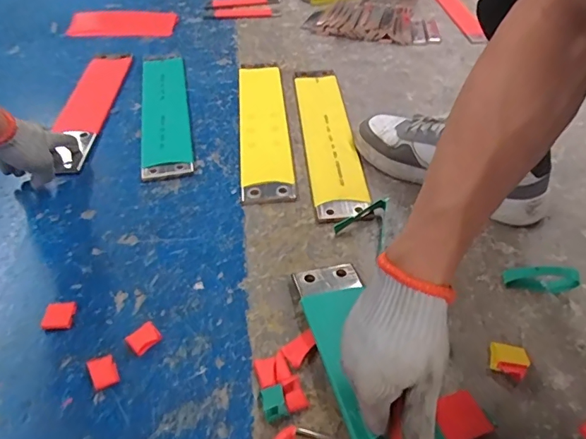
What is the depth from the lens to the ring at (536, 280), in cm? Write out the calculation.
Edge pixels: (502, 279), (580, 279)
Actual span across the view ≈ 9.1 cm
Apparent span = 580 - 502 = 78 px
Focal length ≈ 460 px
Distance = focal length * actual span / apparent span = 460 * 9.1 / 78 = 53.7 cm
